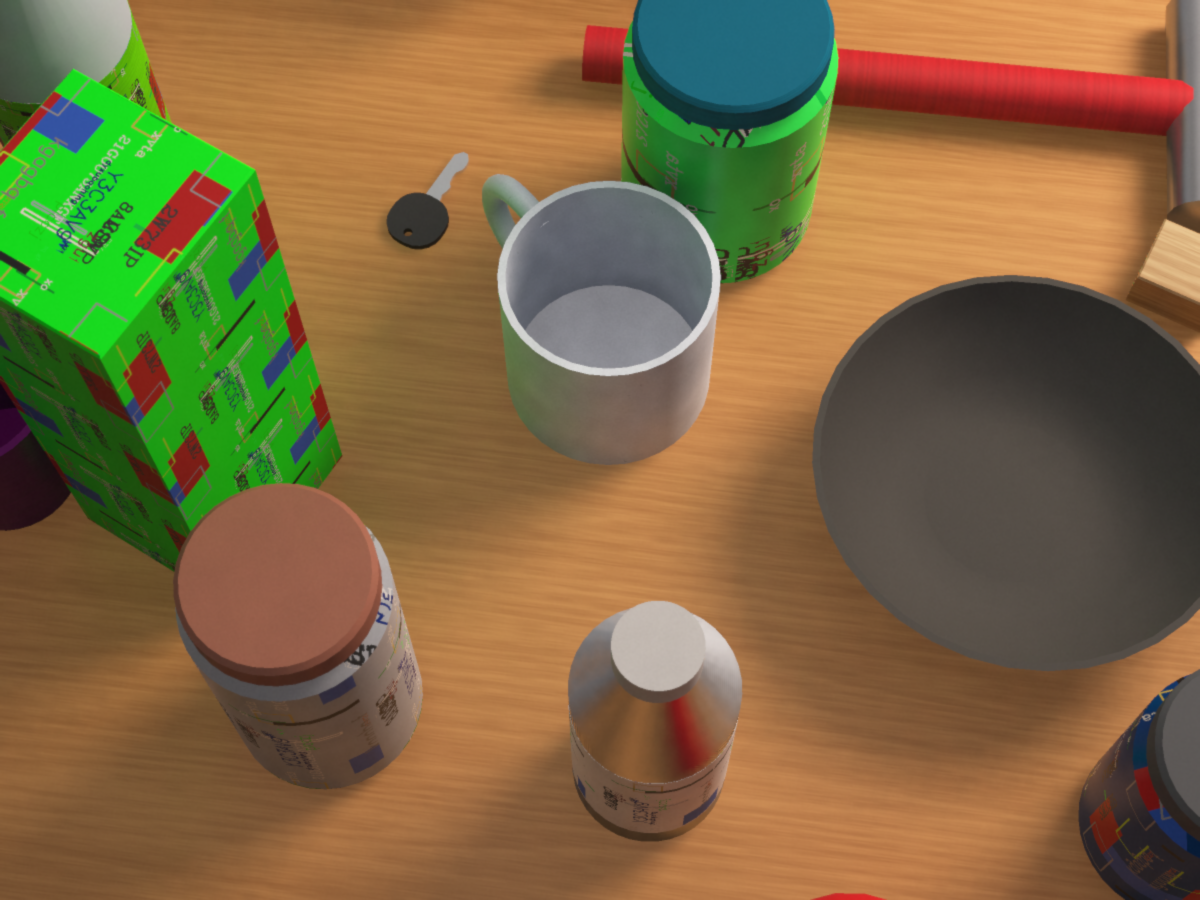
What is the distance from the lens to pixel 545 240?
772 mm

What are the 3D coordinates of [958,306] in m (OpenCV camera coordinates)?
(0.146, -0.059, 0.787)

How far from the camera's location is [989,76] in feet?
2.762

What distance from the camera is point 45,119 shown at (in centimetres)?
60.4

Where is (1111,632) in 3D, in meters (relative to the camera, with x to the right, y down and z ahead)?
(0.196, 0.070, 0.739)

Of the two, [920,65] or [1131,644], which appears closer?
[1131,644]

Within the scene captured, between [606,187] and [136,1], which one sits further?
[136,1]

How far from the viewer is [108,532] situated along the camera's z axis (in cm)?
78.2

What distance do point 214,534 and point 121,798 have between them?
0.526ft

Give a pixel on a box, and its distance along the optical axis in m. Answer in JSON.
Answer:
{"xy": [150, 319], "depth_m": 0.585}

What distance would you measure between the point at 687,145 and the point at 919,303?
0.395 ft

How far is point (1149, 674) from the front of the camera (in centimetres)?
75.6

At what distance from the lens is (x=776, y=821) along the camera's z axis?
28.85 inches

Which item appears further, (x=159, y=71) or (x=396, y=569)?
(x=159, y=71)

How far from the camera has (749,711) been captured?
751 mm

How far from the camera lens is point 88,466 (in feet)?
2.301

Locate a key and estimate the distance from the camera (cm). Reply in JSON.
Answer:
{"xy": [425, 210], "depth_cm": 84.0}

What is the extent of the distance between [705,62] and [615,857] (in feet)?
0.985

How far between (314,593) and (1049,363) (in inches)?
13.31
